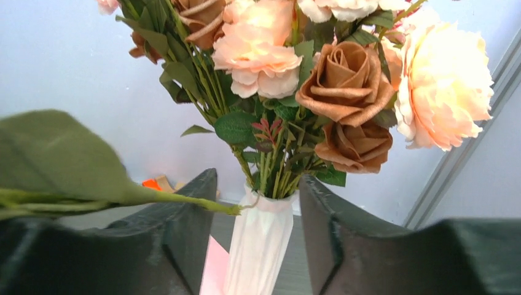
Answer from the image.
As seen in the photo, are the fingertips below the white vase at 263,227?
No.

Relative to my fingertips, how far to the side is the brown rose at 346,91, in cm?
4.4 centimeters to the right to line up with the brown rose at 346,91.

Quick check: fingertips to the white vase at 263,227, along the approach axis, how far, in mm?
The white vase at 263,227: 50 millimeters.

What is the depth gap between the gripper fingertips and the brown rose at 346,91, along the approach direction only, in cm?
About 2.2 centimeters, forward only.

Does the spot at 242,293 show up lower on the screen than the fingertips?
Yes.

